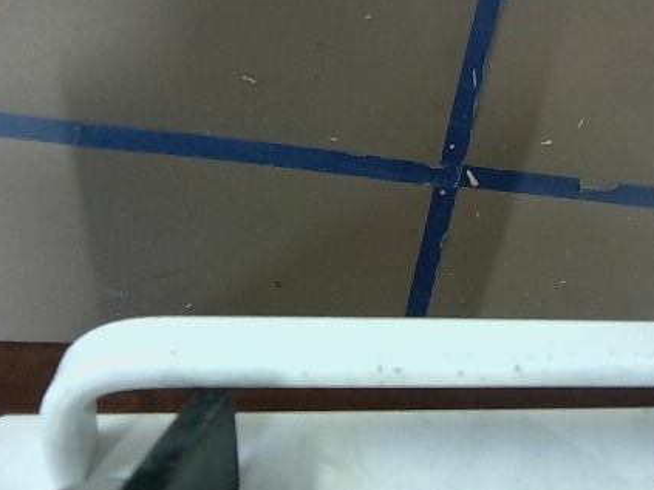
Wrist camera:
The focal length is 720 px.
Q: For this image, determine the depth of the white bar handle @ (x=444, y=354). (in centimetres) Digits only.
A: 14.2
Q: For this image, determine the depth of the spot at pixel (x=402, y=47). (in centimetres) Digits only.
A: 25.3
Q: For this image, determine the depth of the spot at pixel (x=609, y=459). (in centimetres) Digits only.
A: 17.5
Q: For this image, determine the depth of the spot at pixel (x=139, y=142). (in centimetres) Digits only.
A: 27.4
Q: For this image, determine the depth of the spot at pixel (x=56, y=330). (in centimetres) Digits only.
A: 32.1
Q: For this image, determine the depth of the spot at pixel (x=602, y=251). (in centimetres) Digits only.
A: 29.9
